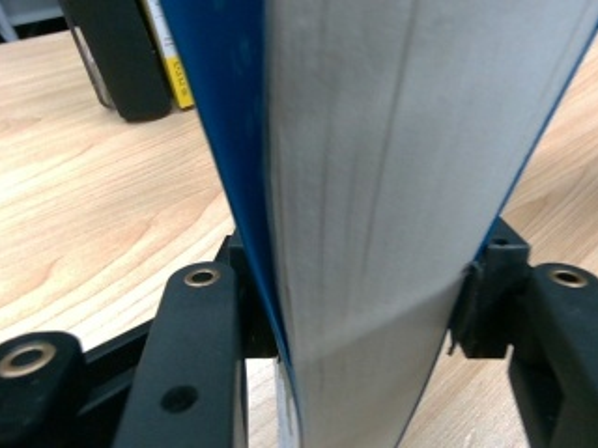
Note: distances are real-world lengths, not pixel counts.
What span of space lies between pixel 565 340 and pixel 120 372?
0.232 ft

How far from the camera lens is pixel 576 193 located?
9.33 inches

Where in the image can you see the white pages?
[385, 167]

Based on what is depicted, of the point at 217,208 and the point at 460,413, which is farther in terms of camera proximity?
the point at 217,208

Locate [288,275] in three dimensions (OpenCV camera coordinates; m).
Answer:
(-0.001, 0.008, 0.065)

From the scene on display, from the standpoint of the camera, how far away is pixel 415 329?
0.266ft

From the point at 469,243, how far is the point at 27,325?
0.196 meters

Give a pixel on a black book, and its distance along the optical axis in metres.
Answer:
(118, 56), 0.277 metres

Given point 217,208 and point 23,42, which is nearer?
point 217,208

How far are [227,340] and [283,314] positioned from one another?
0.012 meters

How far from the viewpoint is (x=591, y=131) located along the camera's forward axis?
0.287 meters

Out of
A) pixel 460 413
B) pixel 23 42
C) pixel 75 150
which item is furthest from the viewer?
pixel 23 42

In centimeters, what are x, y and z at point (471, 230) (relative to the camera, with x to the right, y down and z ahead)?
(3.0, 0.1, 6.8)

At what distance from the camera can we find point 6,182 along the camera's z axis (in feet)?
0.871

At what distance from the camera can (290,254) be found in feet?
0.204

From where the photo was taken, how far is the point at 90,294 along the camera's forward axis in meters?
0.199

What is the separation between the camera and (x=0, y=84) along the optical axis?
0.365 m

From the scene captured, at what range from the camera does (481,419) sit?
14.8 centimetres
